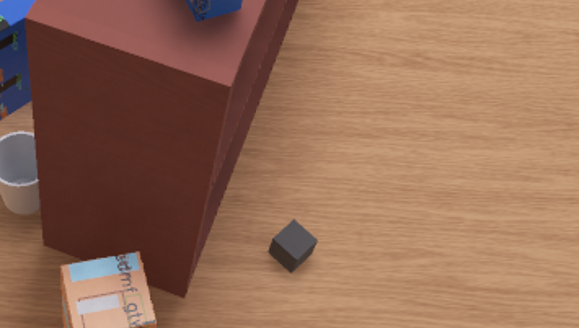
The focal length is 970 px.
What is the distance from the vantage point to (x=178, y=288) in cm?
108.4

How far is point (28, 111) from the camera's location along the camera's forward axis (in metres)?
1.190

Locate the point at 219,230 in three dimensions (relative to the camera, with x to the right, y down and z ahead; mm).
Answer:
(-83, 79, 1154)

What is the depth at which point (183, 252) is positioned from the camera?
1.008m

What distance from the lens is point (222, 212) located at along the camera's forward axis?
1.167m

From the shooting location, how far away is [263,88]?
1.249m

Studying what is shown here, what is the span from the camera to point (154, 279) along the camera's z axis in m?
1.086

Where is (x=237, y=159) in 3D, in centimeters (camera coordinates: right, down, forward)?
(-6.4, -0.6, 119.9)

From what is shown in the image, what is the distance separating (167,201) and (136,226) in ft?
0.257

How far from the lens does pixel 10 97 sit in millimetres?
1154

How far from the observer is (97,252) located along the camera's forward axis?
1072 mm

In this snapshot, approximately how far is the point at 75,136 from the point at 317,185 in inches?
15.92
